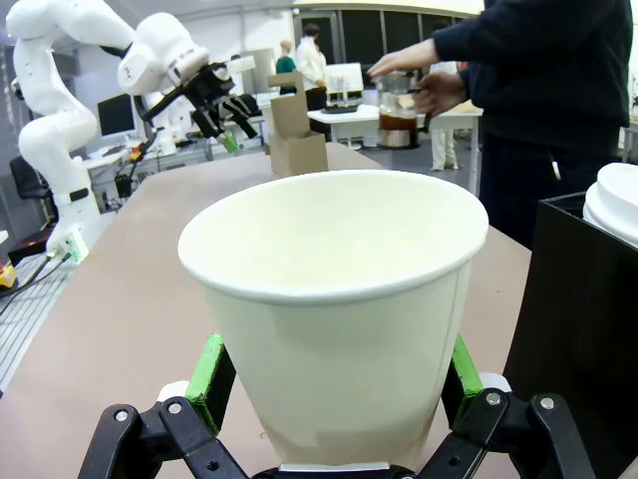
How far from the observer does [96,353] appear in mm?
299

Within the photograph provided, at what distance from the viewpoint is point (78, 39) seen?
1.997 ft

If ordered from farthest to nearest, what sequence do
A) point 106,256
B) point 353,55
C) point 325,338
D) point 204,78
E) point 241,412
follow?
point 353,55 → point 204,78 → point 106,256 → point 241,412 → point 325,338

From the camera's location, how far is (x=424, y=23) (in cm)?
602.6

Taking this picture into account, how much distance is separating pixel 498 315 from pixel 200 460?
28.9 centimetres

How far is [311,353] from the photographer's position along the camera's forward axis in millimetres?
73

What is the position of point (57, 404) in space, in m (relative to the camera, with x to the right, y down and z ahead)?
(-0.227, 0.136, 0.236)

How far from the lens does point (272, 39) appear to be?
5.740 m

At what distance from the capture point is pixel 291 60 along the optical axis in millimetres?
4398

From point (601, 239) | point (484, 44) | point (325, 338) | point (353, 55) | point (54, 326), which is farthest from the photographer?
point (353, 55)

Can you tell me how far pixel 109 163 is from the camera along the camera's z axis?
2.056m

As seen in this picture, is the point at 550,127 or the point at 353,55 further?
the point at 353,55

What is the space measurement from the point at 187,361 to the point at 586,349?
28.6 centimetres

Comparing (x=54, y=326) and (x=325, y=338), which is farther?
(x=54, y=326)

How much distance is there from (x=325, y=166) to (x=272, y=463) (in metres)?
0.613

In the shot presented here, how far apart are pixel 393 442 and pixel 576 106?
1.729ft

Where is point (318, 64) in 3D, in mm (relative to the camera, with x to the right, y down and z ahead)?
(-4, -2273, 4129)

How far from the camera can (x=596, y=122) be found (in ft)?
1.308

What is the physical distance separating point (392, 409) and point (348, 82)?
549.6 centimetres

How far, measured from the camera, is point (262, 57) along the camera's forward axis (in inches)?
229.49

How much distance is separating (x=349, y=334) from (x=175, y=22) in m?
0.760

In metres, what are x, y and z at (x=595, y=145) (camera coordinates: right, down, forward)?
(0.410, -0.152, 0.413)

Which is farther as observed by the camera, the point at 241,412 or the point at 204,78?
the point at 204,78
